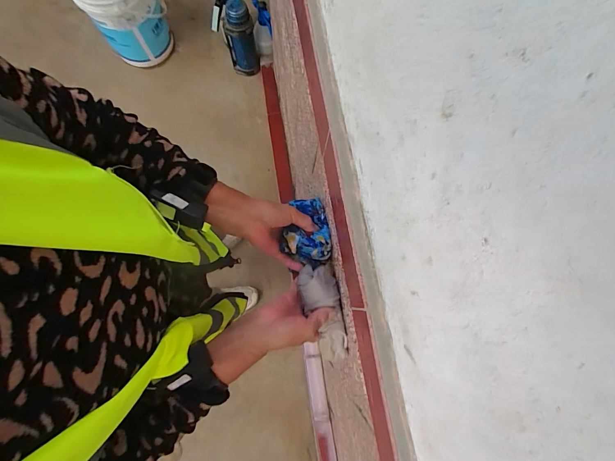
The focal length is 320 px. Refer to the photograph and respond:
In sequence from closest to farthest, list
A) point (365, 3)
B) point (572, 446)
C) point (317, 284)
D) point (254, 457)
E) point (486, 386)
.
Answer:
point (572, 446)
point (486, 386)
point (365, 3)
point (317, 284)
point (254, 457)

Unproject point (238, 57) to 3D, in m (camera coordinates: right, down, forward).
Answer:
(-0.324, -0.812, 1.486)

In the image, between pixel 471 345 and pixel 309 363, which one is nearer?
pixel 471 345

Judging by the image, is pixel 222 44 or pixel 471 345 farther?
pixel 222 44

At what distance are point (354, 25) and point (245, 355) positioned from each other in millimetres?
377

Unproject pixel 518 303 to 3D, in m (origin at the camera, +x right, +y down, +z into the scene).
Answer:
(0.084, 0.029, 0.126)

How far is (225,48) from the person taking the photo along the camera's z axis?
1535mm

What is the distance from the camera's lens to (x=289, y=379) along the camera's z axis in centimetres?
120.3

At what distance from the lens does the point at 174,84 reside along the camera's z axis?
1541 mm

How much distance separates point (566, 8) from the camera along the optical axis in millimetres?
89

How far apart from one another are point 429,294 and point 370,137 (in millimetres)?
141

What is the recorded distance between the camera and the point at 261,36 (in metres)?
1.43

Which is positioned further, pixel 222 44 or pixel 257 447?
pixel 222 44

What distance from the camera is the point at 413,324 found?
0.778 feet

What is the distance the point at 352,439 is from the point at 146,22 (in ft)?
5.41

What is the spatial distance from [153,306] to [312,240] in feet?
0.75

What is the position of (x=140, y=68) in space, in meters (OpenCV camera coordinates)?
(-0.806, -0.780, 1.529)

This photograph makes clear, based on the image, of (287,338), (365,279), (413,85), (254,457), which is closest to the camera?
(413,85)

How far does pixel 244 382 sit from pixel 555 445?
3.965 ft

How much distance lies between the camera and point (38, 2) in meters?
1.61

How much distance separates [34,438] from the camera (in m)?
0.20

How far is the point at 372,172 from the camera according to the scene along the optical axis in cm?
28.1

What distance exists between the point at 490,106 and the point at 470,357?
0.12m
